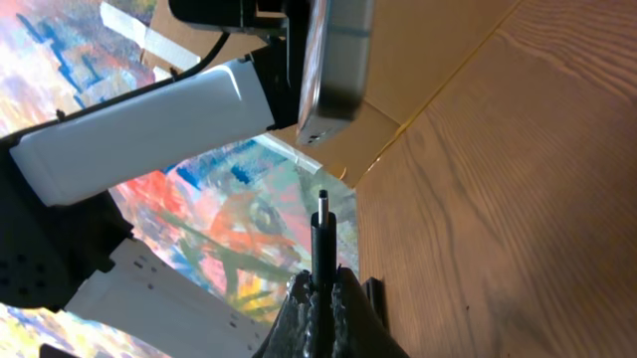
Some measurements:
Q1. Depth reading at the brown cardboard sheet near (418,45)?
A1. ~66.9 centimeters

